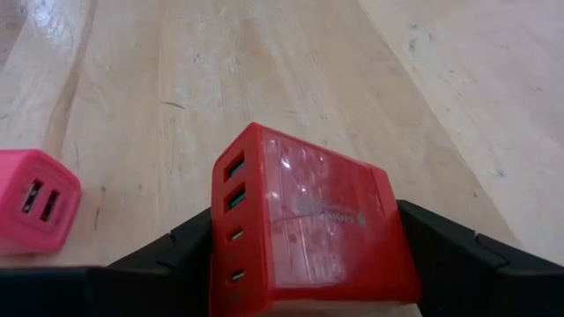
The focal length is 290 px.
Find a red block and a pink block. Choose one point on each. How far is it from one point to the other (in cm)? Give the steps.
Red block: pixel (308, 221), depth ≈ 7.3 cm
Pink block: pixel (31, 207), depth ≈ 9.7 cm
Difference in the image plane ≈ 9.3 cm
Depth difference = 9.7 - 7.3 = 2.4 cm
Total distance = √(difference in the image plane² + depth difference²) = √(9.3² + 2.4²) = 9.6 cm
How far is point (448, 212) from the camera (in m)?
0.11
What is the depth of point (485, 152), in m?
0.12
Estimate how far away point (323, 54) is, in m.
0.16
